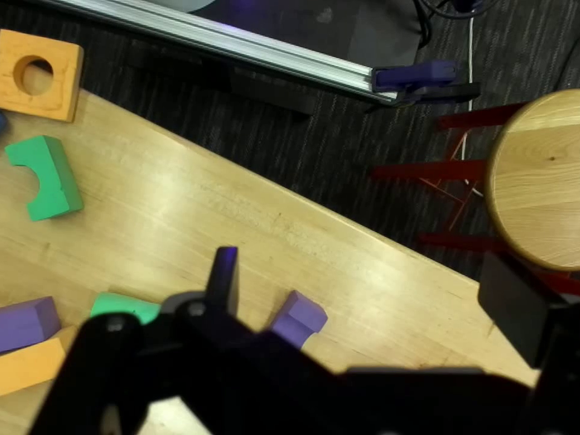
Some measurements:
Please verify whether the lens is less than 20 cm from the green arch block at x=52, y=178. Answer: no
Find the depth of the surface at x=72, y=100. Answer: around 43.5 cm
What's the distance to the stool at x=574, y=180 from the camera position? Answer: around 82.5 cm
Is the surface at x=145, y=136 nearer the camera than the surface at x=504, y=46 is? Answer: yes
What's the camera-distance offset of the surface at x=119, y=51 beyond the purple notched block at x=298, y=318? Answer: around 98.4 cm
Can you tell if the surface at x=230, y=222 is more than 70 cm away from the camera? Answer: no
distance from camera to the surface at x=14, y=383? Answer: around 43.1 cm
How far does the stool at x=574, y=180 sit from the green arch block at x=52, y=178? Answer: around 85.3 cm
